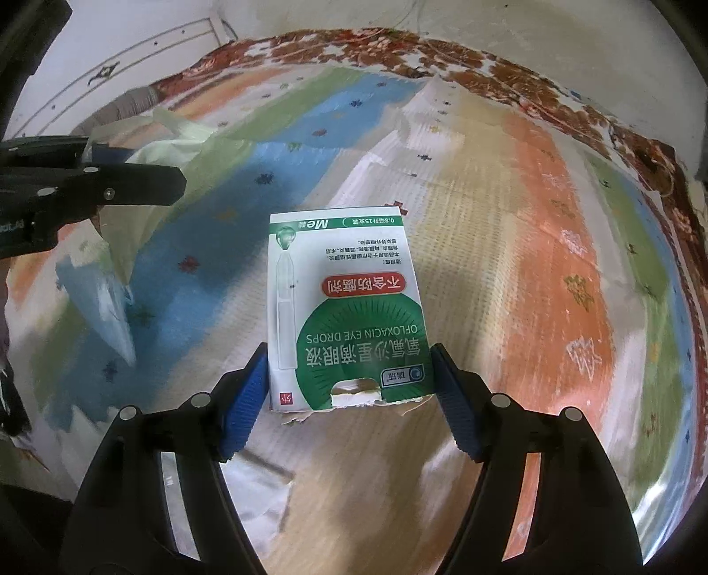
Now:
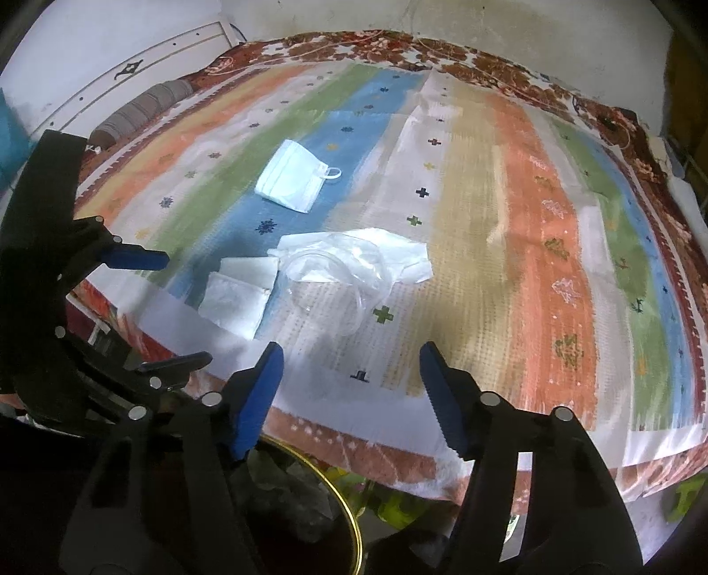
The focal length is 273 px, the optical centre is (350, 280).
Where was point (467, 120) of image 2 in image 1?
[468, 156]
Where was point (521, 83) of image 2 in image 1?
[549, 102]
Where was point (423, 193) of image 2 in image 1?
hidden
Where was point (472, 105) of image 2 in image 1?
[481, 131]
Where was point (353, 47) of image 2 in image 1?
[345, 48]
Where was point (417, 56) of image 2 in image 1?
[420, 60]
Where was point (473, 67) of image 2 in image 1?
[490, 76]
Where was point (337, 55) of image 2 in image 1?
[322, 56]
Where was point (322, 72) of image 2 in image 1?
[291, 78]
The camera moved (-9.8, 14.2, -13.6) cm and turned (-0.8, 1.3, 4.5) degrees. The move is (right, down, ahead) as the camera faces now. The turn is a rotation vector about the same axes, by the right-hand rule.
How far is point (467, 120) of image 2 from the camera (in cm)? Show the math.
Match in image 1: (468, 156)
Lens distortion: too large to triangulate
Depth ~ 41.8 cm
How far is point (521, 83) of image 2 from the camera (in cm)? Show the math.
Match in image 1: (549, 102)
Lens distortion: too large to triangulate
Depth ~ 59.9 cm
